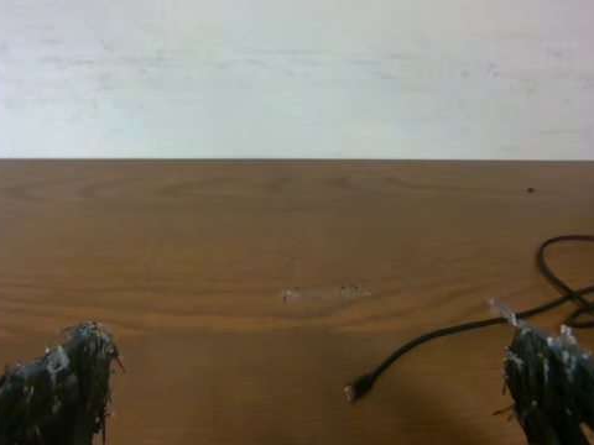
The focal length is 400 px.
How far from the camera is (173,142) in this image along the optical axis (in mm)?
595

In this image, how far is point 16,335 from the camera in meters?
0.310

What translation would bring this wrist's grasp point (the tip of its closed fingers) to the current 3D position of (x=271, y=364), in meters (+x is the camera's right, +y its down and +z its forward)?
(-0.019, 0.070, 0.200)

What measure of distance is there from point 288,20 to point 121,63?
9.09 inches

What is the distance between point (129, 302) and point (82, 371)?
283 millimetres

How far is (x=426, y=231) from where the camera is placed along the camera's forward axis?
1.494ft

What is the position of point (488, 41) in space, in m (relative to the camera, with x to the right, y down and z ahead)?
(0.263, -0.249, 0.546)

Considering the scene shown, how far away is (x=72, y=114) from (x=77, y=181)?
0.105 m

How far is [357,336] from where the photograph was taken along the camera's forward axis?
0.319m

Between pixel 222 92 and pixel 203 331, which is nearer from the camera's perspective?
pixel 203 331

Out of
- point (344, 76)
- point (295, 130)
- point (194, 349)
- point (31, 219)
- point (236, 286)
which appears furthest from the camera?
point (295, 130)

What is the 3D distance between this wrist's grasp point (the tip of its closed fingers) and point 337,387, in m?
0.204

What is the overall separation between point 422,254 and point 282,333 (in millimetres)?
180

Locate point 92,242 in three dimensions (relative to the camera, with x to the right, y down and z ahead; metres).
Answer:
(-0.214, 0.021, 0.419)

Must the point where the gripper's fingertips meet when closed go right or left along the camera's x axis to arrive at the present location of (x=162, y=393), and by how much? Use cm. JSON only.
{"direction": "left", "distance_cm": 9.1}

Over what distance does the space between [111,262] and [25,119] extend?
32.8 centimetres

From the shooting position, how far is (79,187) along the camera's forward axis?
0.524m

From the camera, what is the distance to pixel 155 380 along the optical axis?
0.281 meters

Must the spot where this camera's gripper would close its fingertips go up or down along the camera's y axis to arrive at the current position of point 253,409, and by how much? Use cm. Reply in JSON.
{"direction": "down", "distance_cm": 8.9}

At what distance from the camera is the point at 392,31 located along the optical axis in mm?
534

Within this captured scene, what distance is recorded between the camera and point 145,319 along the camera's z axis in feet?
1.080

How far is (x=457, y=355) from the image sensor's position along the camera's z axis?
307 millimetres

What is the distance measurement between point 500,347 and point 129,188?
457 millimetres

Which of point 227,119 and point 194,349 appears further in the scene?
point 227,119

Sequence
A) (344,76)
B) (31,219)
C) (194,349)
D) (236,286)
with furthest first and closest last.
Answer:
(344,76)
(31,219)
(236,286)
(194,349)

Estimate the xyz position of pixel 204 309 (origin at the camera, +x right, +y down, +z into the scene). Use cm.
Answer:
(-7.8, 7.4, 34.1)

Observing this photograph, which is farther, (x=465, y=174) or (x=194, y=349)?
(x=465, y=174)
